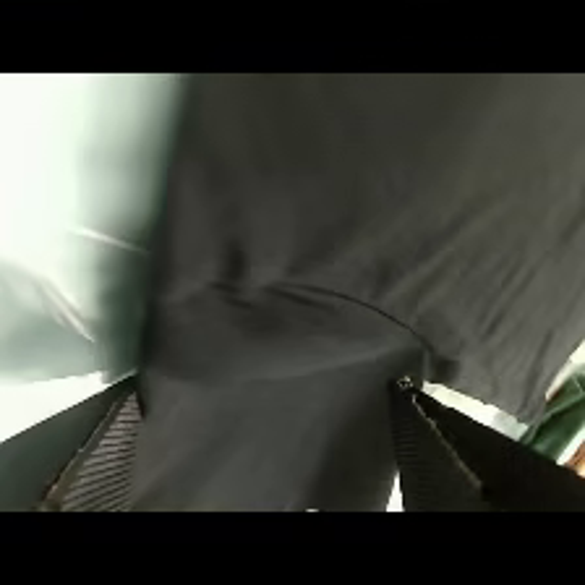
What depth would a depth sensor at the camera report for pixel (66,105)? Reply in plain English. About 11.7 cm from the camera.
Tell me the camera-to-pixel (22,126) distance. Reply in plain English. I'd estimate 11.4 cm.
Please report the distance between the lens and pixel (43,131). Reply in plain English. Depth: 11.7 cm.
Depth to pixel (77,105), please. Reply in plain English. About 11.8 cm.
